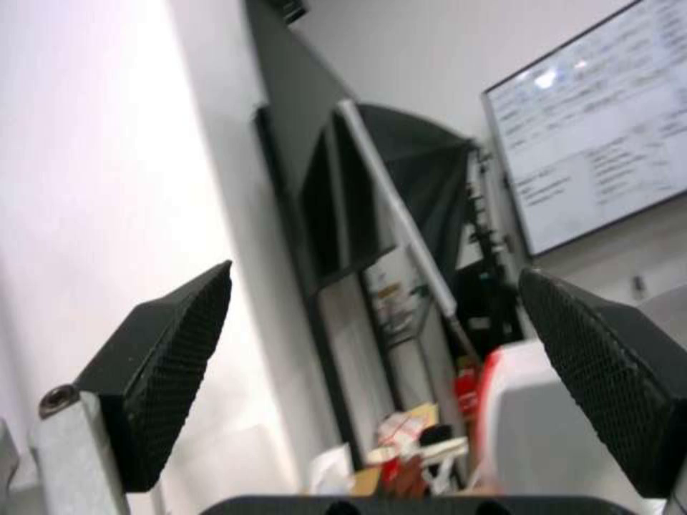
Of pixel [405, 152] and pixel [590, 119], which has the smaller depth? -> pixel [405, 152]
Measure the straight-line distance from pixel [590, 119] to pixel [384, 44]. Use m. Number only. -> 1.42
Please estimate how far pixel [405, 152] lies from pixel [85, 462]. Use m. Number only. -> 1.21
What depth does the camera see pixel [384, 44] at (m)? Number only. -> 2.63
